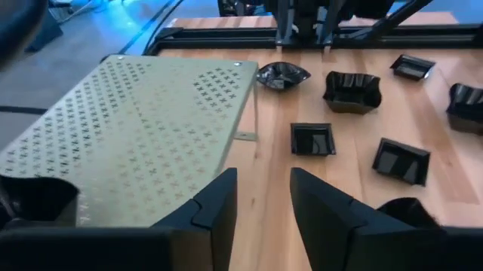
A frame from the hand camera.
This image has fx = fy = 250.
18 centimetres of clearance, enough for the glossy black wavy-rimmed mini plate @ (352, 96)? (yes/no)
yes
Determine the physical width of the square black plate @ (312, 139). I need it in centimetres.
around 6.1 centimetres
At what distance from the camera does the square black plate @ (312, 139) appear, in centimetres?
around 37.1 centimetres
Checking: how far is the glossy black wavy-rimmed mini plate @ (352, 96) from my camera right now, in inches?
around 16.4 inches
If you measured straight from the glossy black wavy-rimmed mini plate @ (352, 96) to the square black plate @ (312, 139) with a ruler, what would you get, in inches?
around 4.7 inches
